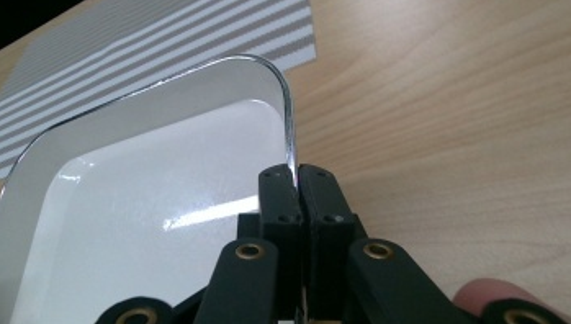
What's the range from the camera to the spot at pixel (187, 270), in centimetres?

14.1cm

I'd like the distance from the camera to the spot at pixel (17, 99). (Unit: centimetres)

41.7cm

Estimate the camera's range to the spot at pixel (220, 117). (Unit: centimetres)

17.4cm

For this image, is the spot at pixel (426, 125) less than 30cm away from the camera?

yes

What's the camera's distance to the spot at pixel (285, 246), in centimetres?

7.7cm

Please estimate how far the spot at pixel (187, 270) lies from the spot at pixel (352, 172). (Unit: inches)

3.4in

